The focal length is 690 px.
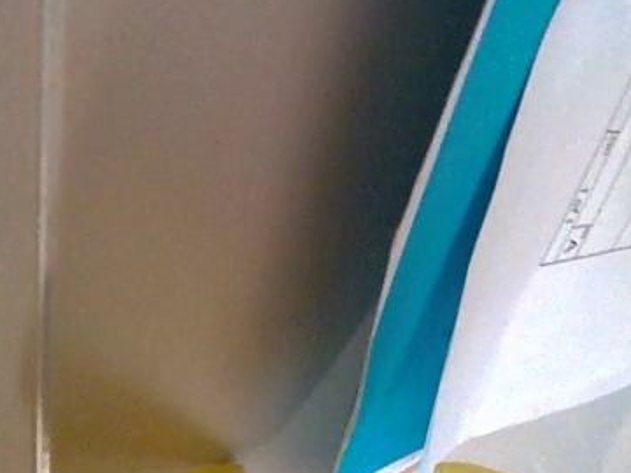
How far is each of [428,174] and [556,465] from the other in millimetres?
135

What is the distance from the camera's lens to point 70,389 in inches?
2.97

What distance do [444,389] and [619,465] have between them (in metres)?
0.150

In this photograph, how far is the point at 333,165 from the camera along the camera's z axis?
0.264 ft

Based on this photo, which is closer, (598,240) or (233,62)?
(233,62)

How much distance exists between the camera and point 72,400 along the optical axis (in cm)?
7.7

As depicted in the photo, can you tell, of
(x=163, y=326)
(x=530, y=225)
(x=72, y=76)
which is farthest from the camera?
(x=530, y=225)

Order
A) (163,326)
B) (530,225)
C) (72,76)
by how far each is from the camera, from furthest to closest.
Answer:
(530,225)
(163,326)
(72,76)

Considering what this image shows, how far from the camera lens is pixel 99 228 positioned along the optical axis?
67 mm

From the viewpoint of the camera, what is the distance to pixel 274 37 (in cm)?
6.7

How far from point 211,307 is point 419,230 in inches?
1.11

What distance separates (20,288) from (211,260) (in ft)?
0.066

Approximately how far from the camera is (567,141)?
0.099 meters

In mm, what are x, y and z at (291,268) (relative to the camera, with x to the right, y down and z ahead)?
(-3, 4, 85)

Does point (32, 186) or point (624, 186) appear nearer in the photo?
point (32, 186)

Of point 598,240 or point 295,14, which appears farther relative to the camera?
point 598,240

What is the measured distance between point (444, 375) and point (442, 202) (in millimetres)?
40

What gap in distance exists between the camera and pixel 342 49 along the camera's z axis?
7.2 cm

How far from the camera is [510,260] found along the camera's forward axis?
0.353ft

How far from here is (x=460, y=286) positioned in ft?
0.337

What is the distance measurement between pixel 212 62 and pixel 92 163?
0.014 m

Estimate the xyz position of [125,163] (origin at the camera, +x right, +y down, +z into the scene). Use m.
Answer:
(-0.018, -0.007, 0.065)

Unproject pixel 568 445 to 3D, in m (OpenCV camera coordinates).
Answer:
(0.069, 0.057, 0.185)
